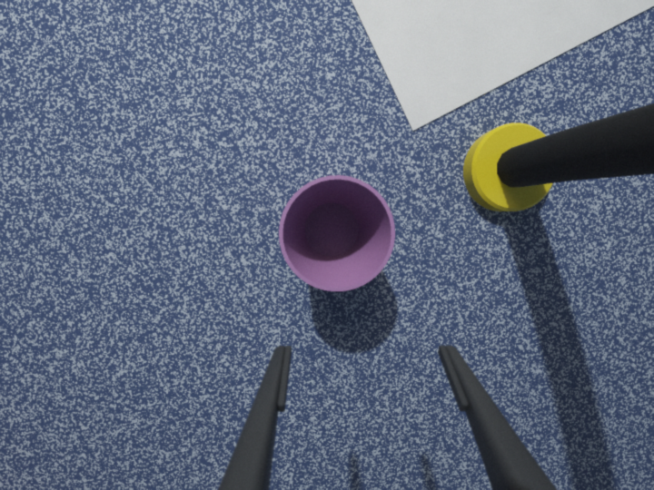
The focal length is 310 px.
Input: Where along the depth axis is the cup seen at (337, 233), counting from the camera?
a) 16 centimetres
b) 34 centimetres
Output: b
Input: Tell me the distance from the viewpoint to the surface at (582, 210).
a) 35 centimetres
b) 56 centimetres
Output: a
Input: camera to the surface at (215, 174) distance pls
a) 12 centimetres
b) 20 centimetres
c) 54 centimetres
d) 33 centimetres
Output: d
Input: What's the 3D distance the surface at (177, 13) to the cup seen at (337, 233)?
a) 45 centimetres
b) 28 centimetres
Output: b
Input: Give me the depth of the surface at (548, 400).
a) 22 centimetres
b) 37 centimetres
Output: b
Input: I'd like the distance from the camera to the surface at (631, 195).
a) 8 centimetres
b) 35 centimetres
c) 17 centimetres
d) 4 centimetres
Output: b
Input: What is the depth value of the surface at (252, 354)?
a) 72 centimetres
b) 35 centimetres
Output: b
